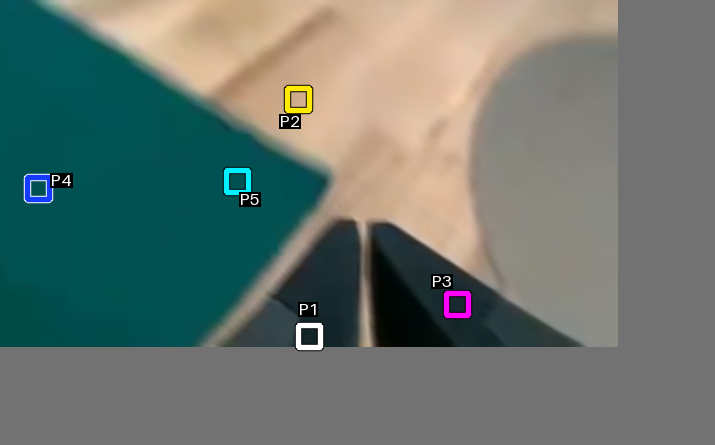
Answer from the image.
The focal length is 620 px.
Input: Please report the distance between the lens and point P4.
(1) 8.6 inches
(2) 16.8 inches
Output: (1) 8.6 inches
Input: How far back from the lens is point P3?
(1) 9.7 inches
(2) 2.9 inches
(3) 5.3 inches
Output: (2) 2.9 inches
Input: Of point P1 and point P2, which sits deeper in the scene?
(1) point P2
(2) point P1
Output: (1) point P2
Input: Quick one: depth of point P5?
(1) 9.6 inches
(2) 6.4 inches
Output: (1) 9.6 inches
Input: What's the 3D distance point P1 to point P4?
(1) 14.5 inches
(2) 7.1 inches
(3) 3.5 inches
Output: (2) 7.1 inches
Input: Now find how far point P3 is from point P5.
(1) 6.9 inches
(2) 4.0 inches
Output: (1) 6.9 inches
